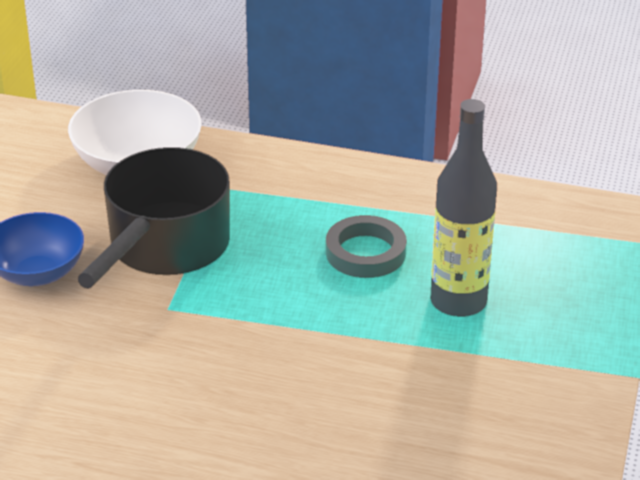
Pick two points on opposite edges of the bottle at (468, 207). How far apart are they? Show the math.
Actual span ≈ 7.6 cm
Opposite edges: (435, 205), (495, 210)
Span in pixels = √((495 − 435)² + (210 − 205)²) = 60 px
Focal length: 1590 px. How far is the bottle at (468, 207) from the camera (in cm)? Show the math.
Distance = focal length × actual span / span in pixels = 1590 × 7.6 / 60 = 201.4 cm
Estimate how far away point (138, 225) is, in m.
2.057
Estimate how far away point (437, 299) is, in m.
2.065
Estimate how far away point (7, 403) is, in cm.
193.2
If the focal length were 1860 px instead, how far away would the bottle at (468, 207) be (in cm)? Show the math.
Distance = focal length × actual span / span in pixels = 1860 × 7.6 / 60 = 235.6 cm
